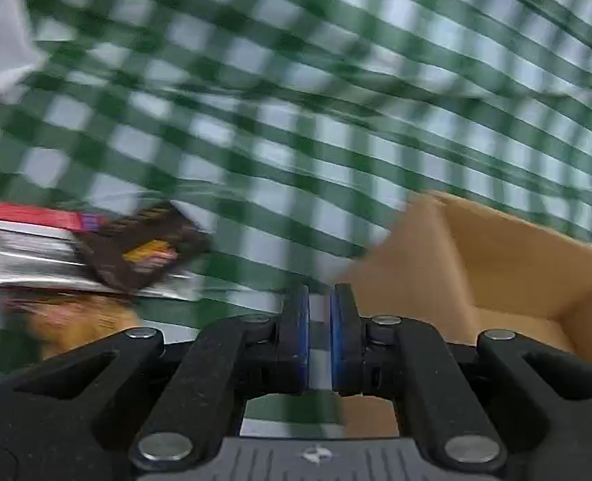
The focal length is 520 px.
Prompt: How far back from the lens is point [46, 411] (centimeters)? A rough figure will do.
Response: Close to 7cm.

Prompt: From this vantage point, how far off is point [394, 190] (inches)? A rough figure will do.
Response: It's roughly 21in from the lens.

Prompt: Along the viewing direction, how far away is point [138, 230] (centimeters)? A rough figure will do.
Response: It's 32cm away.

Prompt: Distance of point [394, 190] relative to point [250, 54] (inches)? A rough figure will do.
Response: Around 8in.

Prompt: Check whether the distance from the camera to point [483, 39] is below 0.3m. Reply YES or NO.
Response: NO

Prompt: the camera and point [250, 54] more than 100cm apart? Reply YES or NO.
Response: NO

